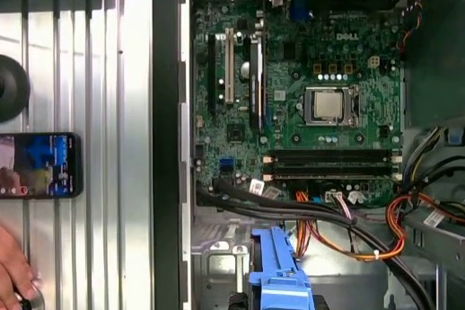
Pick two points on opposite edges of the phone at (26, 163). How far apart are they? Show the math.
True size ≈ 7.6 cm
Endpoints: (26, 133), (26, 196)
Size in pixels = 196 - 133 = 63 px
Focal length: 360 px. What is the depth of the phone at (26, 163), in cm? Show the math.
Distance from the camera = focal length · true size / size in pixels = 360 · 7.6 / 63 = 43.4 cm
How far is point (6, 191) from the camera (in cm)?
42.7
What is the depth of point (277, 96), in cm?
42.0
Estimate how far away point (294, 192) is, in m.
0.41
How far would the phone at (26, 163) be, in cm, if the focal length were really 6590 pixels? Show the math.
Distance from the camera = focal length · true size / size in pixels = 6590 · 7.6 / 63 = 795.0 cm
